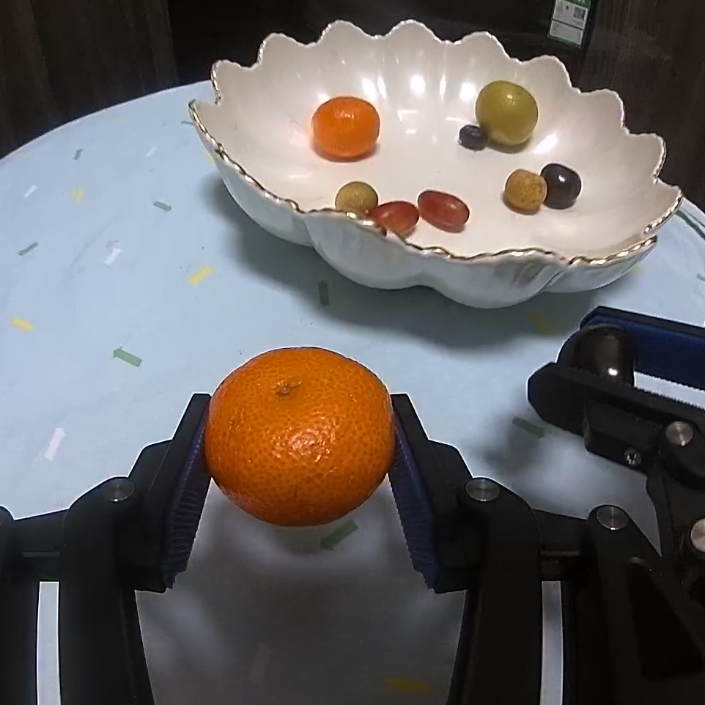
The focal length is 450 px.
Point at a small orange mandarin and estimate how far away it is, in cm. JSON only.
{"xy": [297, 441], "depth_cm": 9.0}
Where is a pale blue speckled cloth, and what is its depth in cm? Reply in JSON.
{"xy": [102, 283], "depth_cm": 22.6}
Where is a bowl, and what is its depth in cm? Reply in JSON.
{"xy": [423, 80], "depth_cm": 32.5}
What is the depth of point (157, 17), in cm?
58.8
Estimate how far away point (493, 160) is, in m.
0.288
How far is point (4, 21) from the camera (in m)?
0.374
